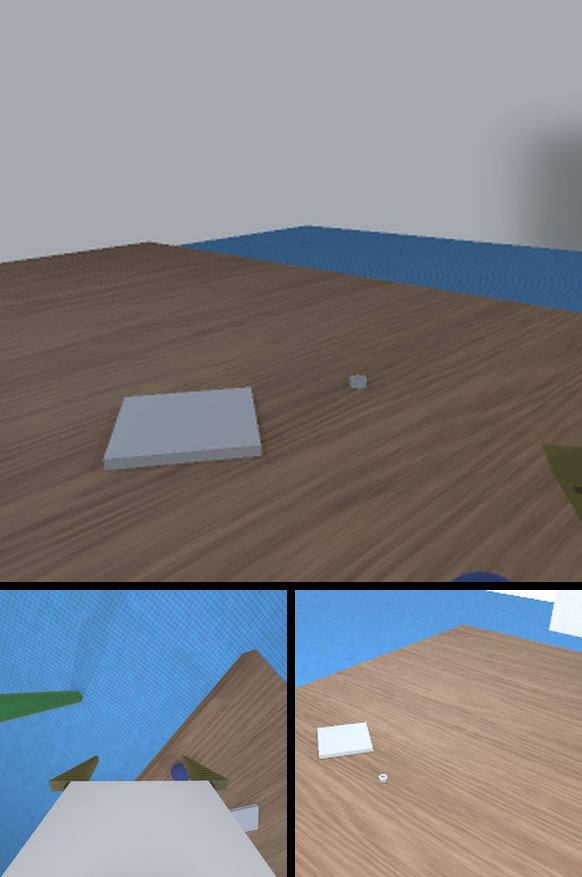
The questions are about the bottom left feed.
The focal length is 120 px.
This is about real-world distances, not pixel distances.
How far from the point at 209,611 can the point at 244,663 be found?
782mm

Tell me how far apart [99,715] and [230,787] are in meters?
0.849

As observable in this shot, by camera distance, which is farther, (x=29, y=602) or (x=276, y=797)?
(x=29, y=602)

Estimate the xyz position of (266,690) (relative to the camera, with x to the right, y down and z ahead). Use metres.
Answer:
(0.213, -0.074, 0.203)

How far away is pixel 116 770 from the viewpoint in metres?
1.070

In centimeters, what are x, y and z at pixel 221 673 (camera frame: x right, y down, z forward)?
(52.1, -39.8, 78.4)

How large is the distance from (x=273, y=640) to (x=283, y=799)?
95.6 centimetres

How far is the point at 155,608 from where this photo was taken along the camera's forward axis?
659 millimetres

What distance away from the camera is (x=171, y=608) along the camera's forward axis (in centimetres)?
66.0

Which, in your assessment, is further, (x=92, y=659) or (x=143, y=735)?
(x=143, y=735)

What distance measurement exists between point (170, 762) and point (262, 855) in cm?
51.3

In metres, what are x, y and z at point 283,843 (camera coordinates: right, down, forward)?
(0.446, 0.351, 0.374)

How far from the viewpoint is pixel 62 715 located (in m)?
0.880

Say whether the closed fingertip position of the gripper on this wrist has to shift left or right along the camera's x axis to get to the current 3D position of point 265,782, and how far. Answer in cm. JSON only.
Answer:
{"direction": "right", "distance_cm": 29.3}

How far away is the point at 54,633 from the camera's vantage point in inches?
27.49

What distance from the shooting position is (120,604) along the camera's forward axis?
652 mm

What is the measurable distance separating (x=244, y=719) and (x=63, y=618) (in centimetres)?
100.9

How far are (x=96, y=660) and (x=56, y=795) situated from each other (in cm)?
130.3

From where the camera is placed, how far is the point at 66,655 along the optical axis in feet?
2.423

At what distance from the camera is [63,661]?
2.467 ft

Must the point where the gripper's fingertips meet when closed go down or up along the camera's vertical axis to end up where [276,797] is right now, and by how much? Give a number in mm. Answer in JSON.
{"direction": "down", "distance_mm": 130}

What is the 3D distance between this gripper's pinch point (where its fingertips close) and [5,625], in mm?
1164

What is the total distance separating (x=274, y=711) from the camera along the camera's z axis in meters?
0.217

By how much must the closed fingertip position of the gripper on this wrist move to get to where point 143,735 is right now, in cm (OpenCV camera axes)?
(0.1, -1.3, 79.6)
